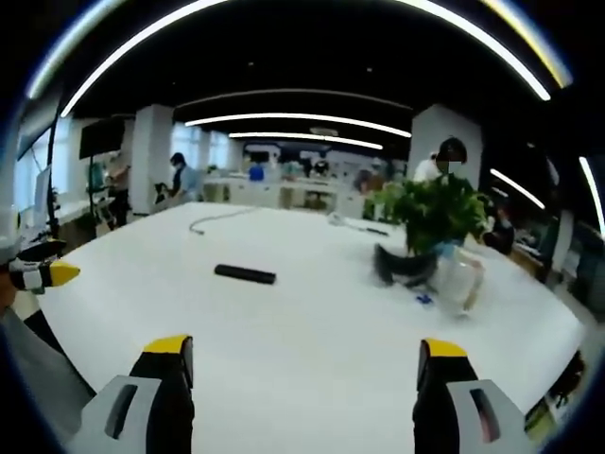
### Where along the depth axis is point (360,178), counting from the camera, in feet?
10.0 feet

### Of point (409,164) and point (367,124), which sits deeper in the scene?
Point (367,124)

### distance from camera to point (157,367), in feet?
0.2 feet

### Tell me how far into the scene point (307,122) sits, measured from the camera. I need it in feet.
13.7 feet

